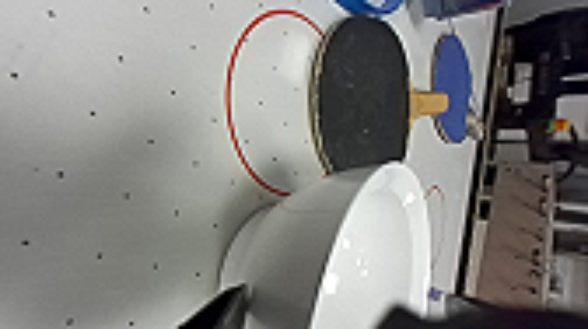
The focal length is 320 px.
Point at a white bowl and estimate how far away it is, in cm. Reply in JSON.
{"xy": [365, 278], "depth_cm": 20.3}
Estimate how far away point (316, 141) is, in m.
0.233
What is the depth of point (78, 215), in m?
0.124
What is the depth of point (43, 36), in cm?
11.2
